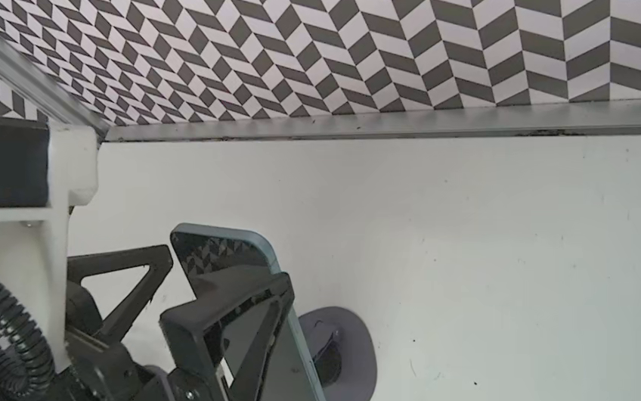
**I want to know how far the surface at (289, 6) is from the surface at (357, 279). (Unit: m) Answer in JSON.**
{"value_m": 0.210}

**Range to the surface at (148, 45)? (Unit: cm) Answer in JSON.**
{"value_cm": 49.6}

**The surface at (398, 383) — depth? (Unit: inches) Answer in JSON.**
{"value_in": 14.6}

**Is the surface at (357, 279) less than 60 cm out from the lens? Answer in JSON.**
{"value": true}

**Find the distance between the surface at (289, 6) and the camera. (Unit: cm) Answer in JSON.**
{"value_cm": 40.3}

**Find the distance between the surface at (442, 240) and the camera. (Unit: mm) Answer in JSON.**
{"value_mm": 402}

